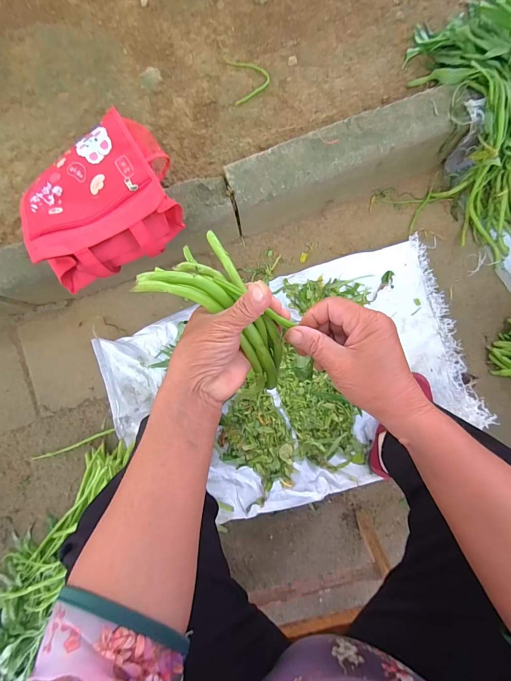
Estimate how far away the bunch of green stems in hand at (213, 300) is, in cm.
30.2
